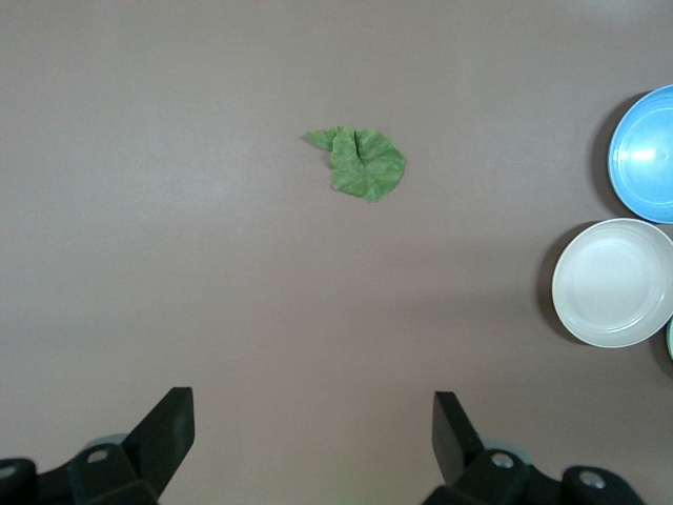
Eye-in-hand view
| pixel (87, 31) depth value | 58.4 cm |
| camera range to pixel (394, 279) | 63.2 cm |
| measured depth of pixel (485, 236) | 62.4 cm |
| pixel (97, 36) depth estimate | 58.5 cm |
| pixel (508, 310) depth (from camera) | 63.8 cm |
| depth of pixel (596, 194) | 61.6 cm |
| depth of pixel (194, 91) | 59.6 cm |
